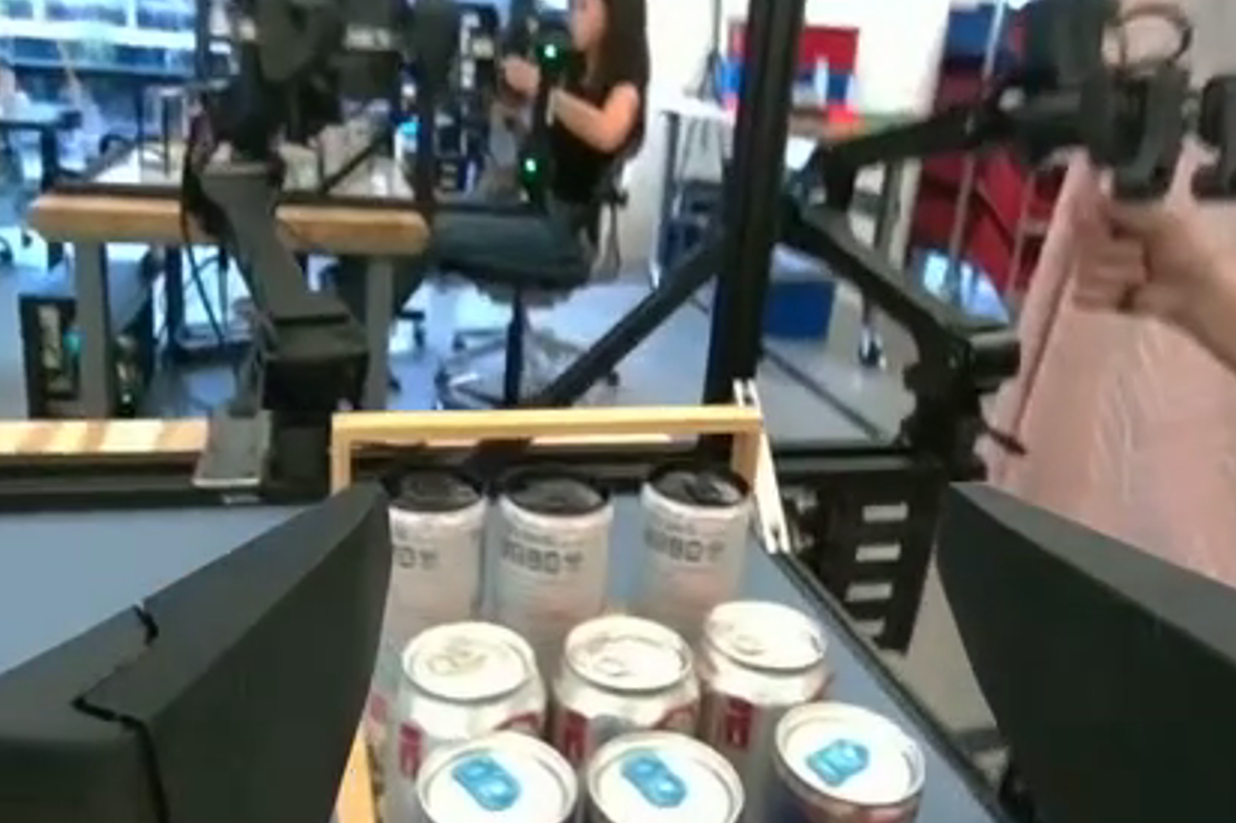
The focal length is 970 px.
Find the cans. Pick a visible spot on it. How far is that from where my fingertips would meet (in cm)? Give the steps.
Where the fingertips would meet: pixel (664, 527), depth ≈ 11.0 cm
Cans: pixel (626, 707), depth ≈ 37.9 cm
Forward = object depth − fingertip depth = 37.9 − 11.0 = 26.9 cm
Right of the fingertips ≈ 1.0 cm
Down from the fingertips ≈ 11.8 cm
Distance = √(forward² + right² + down²) = √(26.9² + 1.0² + 11.8²) = 29.4 cm
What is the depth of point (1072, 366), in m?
1.721
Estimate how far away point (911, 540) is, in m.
0.825
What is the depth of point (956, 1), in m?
3.036
